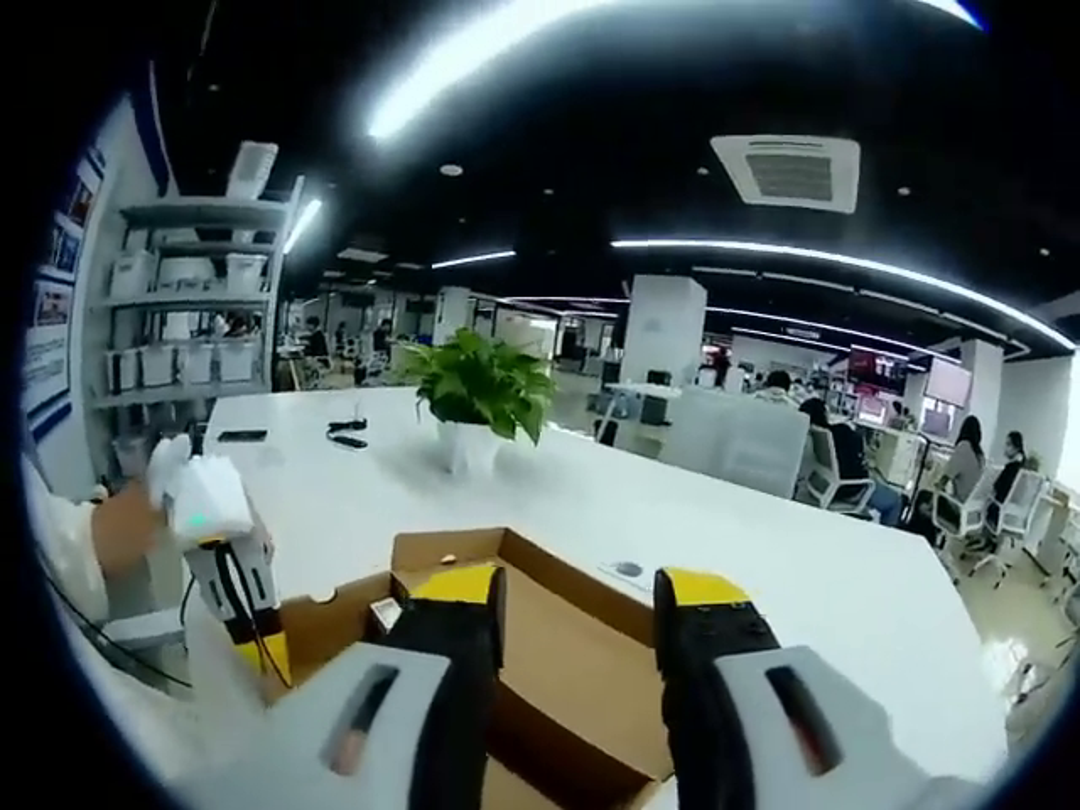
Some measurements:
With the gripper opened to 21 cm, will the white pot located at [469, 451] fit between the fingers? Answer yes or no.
Yes.

